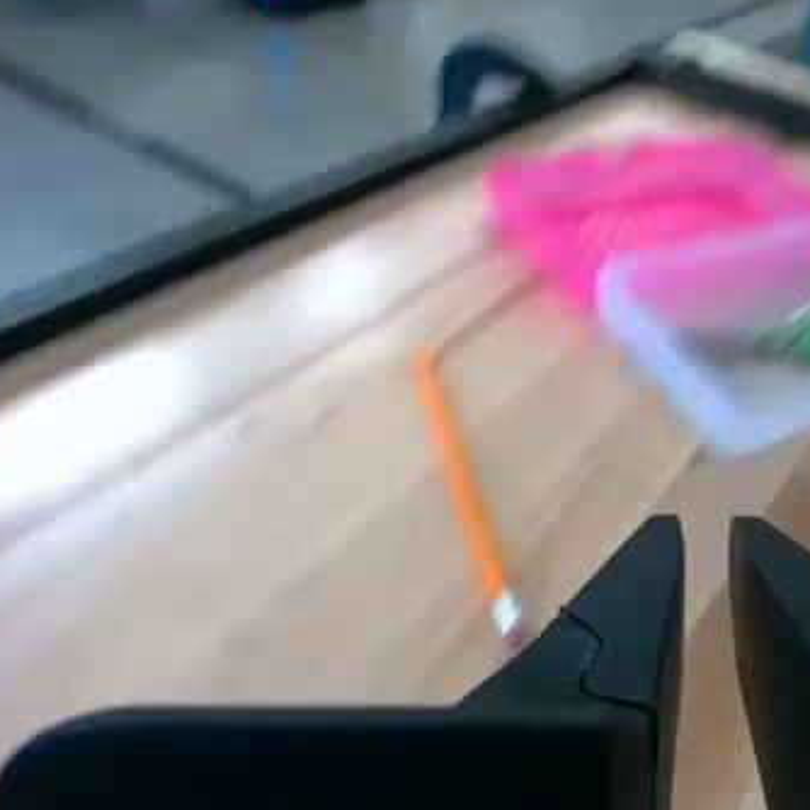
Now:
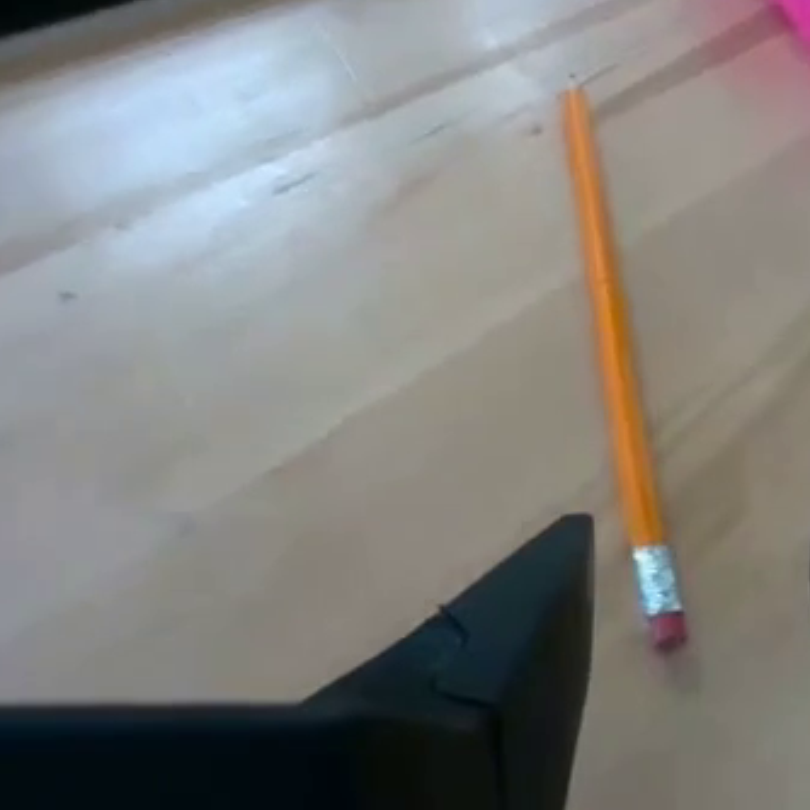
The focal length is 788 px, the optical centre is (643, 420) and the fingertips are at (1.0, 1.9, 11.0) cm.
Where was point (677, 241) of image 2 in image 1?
[497, 430]
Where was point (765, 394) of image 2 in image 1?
[559, 509]
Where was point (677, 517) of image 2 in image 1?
[519, 580]
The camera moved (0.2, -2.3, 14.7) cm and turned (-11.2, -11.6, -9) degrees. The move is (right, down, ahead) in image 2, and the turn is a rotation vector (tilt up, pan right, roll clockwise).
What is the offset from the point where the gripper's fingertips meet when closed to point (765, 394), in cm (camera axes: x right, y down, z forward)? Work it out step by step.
Match in image 1: (559, 509)
Lens distortion: small
Corrected for the turn = (559, 509) rotated by (11.2, 11.6, 9) degrees = (718, 353)
Shift in x = 718 - 765 = -47 px
Pixels from centre = 718 - 643 = 75 px
Depth = (focal length · move right - pixels from centre · move ahead) / shift = (788 · 0.2 - 75 · 14.7) / (-47) = (157.6 - 1102.5) / (-47) = -944.9 / (-47) = 20.1 cm
Right of the camera = (x - centre x) · depth / focal length = (765 - 643) · 20.1 / 788 = 3.1 cm
Down from the camera = (y - centre y) · depth / focal length = (394 - 420) · 20.1 / 788 = -0.7 cm
From the fingertips = (right, down, depth) - fingertips = (3.1, -0.7, 20.1) - (1.0, 1.9, 11.0) = (2.1, -2.6, 9.1) cm
If I closed now, would that point be between the fingertips? no
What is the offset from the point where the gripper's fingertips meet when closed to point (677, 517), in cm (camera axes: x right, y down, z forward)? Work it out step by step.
Match in image 1: (519, 580)
Lens distortion: small
Corrected for the turn = (519, 580) rotated by (11.2, 11.6, 9) degrees = (669, 415)
Shift in y = 415 - 517 = -102 px
Pixels from centre = 415 - 420 = -5 px
Depth = (focal length · move down - pixels from centre · move ahead) / shift = (788 · (-2.3) - (-5) · 14.7) / (-102) = (-1812.4 - (-73.5)) / (-102) = -1738.9 / (-102) = 17.0 cm
Right of the camera = (x - centre x) · depth / focal length = (677 - 643) · 17.0 / 788 = 0.7 cm
Down from the camera = (y - centre y) · depth / focal length = (517 - 420) · 17.0 / 788 = 2.1 cm
From the fingertips = (right, down, depth) - fingertips = (0.7, 2.1, 17.0) - (1.0, 1.9, 11.0) = (-0.3, 0.2, 6.0) cm
If I closed now, would that point be between the fingertips? no
